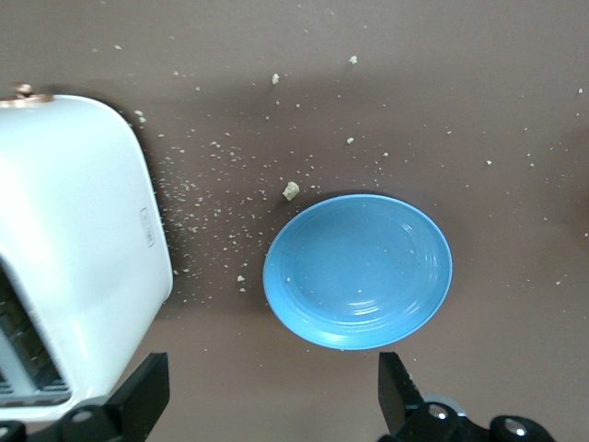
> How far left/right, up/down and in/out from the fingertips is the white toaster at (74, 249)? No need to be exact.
left 135 millimeters / up 41 millimeters / forward 69 millimeters
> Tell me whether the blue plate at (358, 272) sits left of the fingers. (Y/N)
N
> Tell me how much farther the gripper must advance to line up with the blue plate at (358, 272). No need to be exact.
about 228 millimeters
